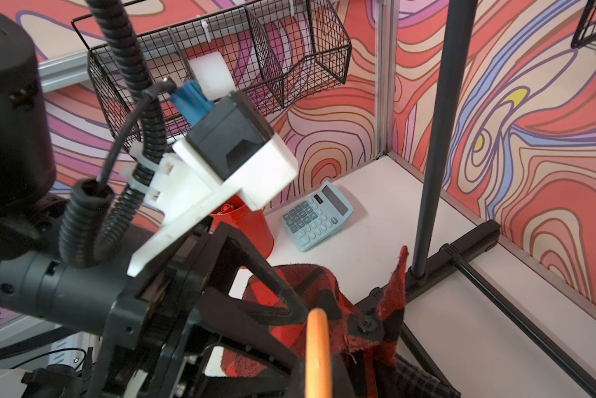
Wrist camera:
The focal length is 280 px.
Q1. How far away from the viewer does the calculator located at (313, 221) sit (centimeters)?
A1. 62.2 cm

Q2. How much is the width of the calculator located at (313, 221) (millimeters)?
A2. 147 mm

